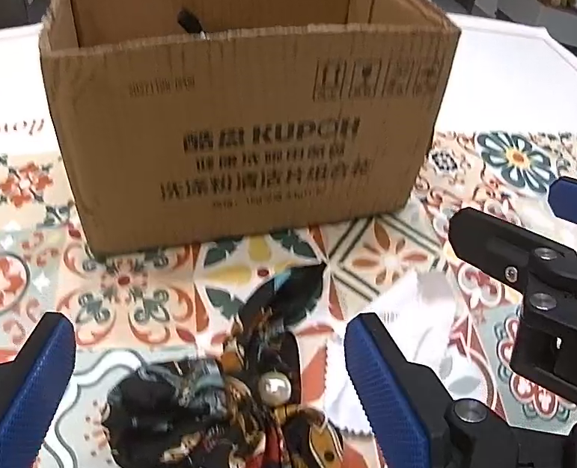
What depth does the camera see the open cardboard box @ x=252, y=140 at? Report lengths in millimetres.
250

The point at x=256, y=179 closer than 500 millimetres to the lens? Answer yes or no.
yes

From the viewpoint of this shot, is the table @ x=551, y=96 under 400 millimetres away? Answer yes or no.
no

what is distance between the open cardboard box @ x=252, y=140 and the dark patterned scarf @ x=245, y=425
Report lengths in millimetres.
148

